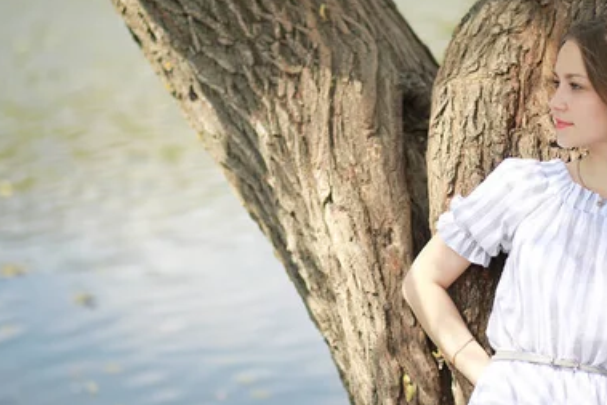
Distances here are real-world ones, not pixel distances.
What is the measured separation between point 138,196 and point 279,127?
5.94m

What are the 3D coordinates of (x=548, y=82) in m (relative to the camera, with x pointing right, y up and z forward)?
(0.55, 0.27, 2.93)

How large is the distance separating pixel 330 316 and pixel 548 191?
802 mm

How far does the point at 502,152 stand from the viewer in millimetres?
2914

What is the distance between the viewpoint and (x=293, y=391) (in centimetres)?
647

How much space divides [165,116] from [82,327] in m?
4.06

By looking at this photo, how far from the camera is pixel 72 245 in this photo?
8234 mm

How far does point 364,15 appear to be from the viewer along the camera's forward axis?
3.39 metres

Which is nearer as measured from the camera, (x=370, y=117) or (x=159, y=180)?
(x=370, y=117)

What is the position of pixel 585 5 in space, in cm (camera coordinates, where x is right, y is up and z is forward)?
(63, 44, 291)

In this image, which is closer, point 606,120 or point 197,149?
point 606,120

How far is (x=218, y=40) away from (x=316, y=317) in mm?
749

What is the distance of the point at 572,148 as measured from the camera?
2.79 meters

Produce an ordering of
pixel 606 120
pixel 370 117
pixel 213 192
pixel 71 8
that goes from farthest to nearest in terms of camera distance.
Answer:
pixel 71 8
pixel 213 192
pixel 370 117
pixel 606 120

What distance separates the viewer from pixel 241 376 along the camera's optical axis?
21.7 ft

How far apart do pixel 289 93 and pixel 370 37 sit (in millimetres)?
267

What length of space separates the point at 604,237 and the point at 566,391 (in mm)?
307

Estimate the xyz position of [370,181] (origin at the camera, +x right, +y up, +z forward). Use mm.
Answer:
(159, 49, 3112)

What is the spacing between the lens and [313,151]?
3.18 m

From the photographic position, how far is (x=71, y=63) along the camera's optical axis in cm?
1242

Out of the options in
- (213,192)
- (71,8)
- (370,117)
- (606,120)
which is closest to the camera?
(606,120)

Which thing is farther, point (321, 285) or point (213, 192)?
point (213, 192)

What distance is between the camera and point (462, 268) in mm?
2762
